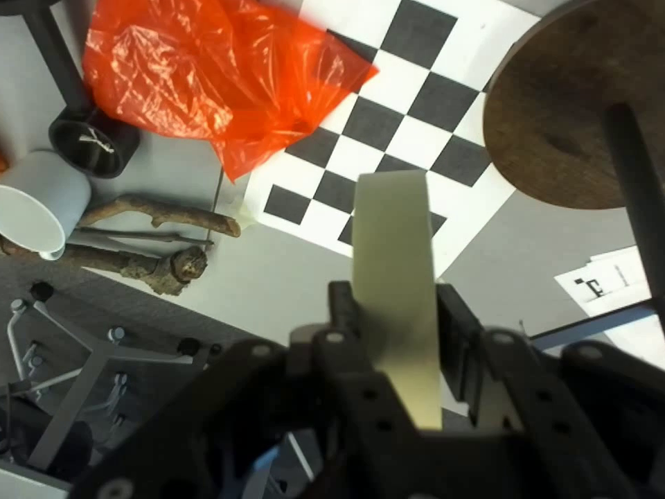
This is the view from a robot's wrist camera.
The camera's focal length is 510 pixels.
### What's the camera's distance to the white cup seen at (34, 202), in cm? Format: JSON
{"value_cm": 46.7}

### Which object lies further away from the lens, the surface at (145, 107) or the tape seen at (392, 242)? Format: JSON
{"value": "surface at (145, 107)"}

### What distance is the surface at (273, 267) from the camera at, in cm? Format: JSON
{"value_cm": 56.9}

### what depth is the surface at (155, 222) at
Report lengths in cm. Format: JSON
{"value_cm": 50.8}

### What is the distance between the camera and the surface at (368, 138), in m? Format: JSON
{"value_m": 0.426}

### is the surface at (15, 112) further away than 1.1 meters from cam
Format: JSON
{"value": false}

